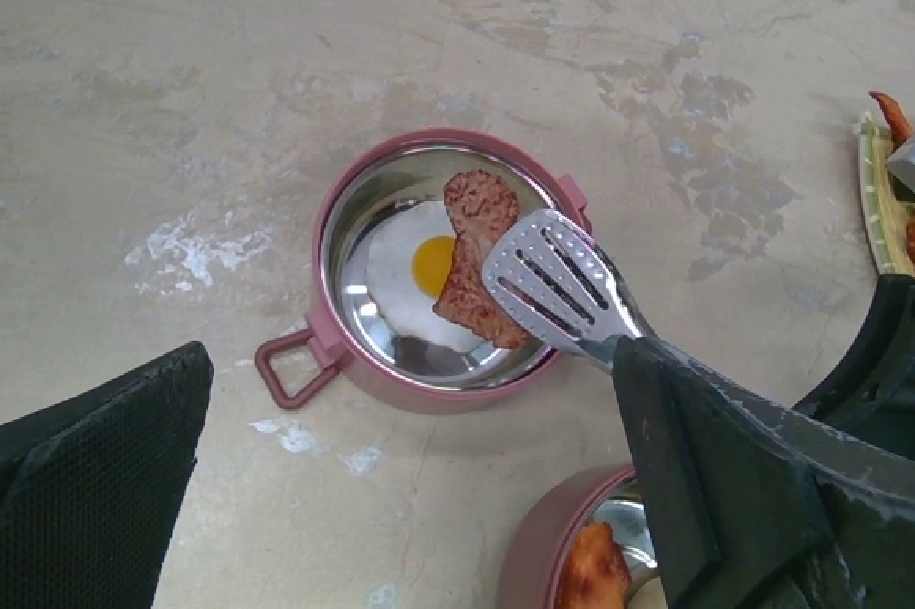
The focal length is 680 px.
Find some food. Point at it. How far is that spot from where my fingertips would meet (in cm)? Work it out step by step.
Where the fingertips would meet: pixel (424, 348), depth ≈ 14.8 cm
Food: pixel (481, 199), depth ≈ 30.2 cm
Ahead = object depth − fingertip depth = 30.2 − 14.8 = 15.4 cm
Right of the fingertips ≈ 1.7 cm
Down from the fingertips ≈ -4.1 cm
Straight-line distance = √(ahead² + right² + down²) = √(15.4² + 1.7² + (-4.1)²) = 16.0 cm
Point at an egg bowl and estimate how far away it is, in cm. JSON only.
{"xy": [414, 159], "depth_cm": 37.5}
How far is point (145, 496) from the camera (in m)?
0.112
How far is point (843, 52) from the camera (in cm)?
54.9
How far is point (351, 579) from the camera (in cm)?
33.8
